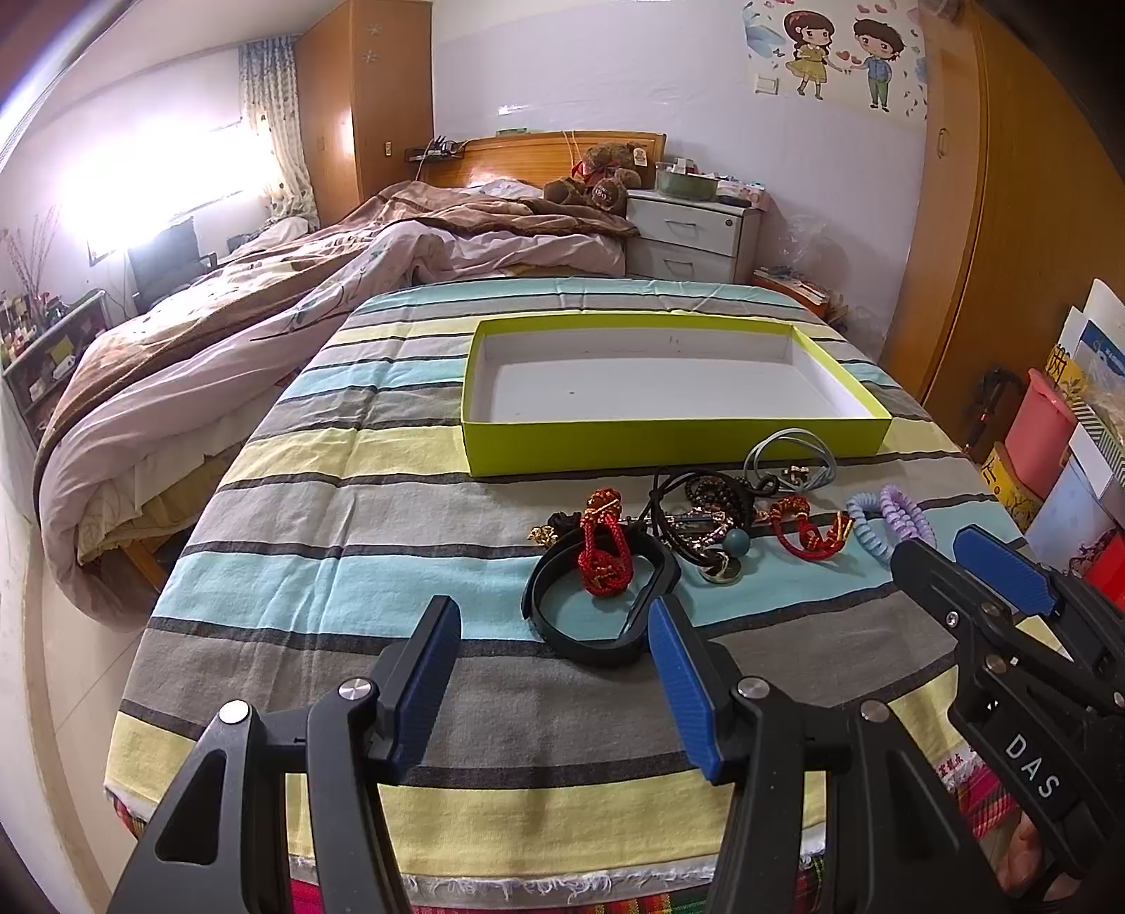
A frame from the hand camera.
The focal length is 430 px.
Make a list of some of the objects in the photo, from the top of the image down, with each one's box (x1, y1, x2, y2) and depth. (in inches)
1. brown teddy bear: [544, 143, 641, 216]; 50.6 in
2. white nightstand: [626, 191, 761, 285]; 47.1 in
3. bed: [105, 277, 1019, 910]; 4.7 in
4. green box: [462, 311, 891, 477]; 11.6 in
5. black cord bracelet: [638, 468, 780, 568]; 7.8 in
6. purple hair tie: [879, 484, 937, 548]; 7.8 in
7. red braided bracelet: [577, 489, 634, 597]; 6.8 in
8. red braided bracelet: [768, 496, 854, 562]; 7.3 in
9. black wristband: [522, 526, 681, 667]; 7.0 in

